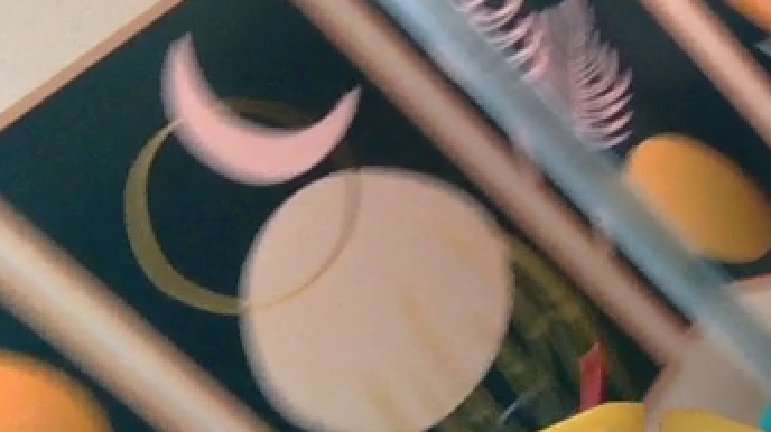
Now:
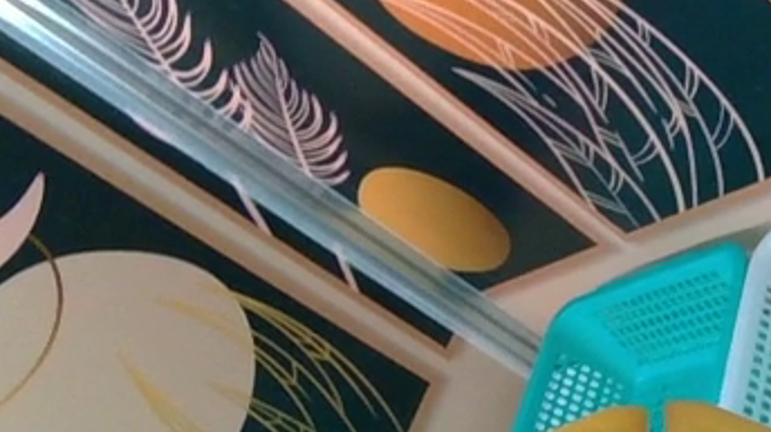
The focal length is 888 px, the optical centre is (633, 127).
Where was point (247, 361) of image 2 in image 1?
[503, 305]
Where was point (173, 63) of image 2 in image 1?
[481, 4]
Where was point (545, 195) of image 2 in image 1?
out of view
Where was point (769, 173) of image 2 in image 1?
out of view
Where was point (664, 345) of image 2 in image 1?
out of view
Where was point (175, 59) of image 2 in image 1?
out of view
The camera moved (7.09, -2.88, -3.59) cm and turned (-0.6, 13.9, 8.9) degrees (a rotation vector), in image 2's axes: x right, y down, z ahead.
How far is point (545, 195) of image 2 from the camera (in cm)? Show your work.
In image 1: out of view, so can't triangulate
Depth ≈ 87.3 cm
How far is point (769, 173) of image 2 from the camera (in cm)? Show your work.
In image 1: out of view, so can't triangulate
Depth ≈ 76.1 cm
